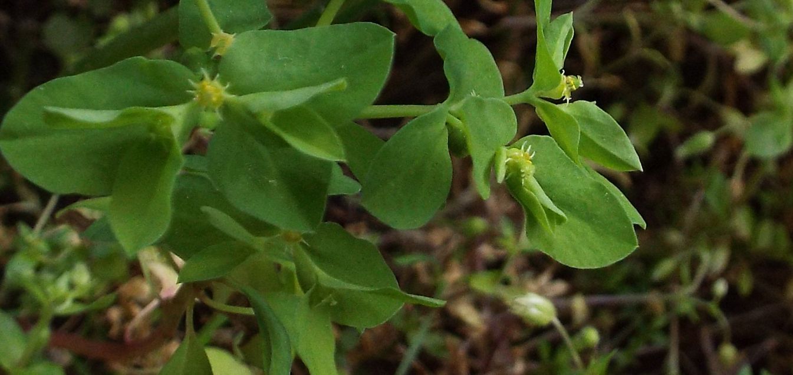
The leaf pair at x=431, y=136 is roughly 0.6 centimetres across.
